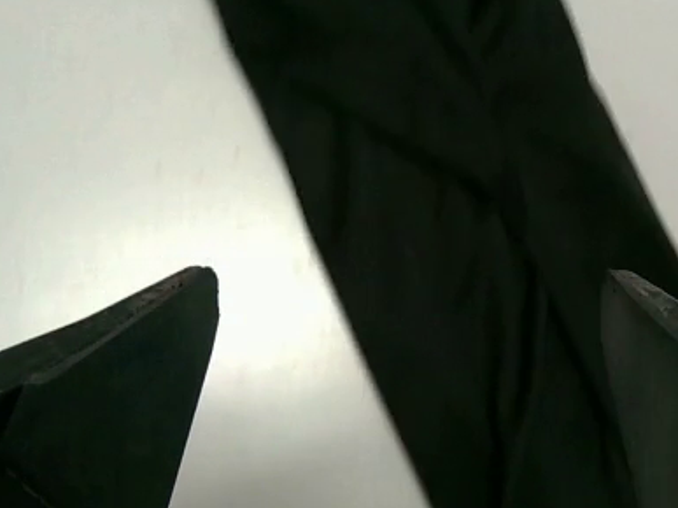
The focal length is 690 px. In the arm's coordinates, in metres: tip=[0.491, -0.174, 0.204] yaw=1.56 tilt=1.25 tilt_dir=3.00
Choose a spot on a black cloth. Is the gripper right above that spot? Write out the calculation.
Black cloth: pixel (472, 197)
Where the gripper would land: (275, 370)
Gap right in the image ≈ 0.092 m
Gap up in the image ≈ 0.091 m
Image right, in the arm's axes = (cos(yaw), sin(yaw)) = (cos(1.56), sin(1.56)) = (0.011, 1.000)
Image up, in the arm's axes = (-sin(yaw), cos(yaw)) = (-1.000, 0.011)
Move = gap right · image right + gap up · image up = 0.092 · (0.011, 1.000) + 0.091 · (-1.000, 0.011) = (-0.090, 0.093) m
Goal = tip + move = (0.491, -0.174) + (-0.090, 0.093) = (0.401, -0.081) m
Distance to move = √((-0.090)² + 0.093²) = 0.129 m
Lined up (within 0.02 m)? 0.129 ≥ 0.02, so no
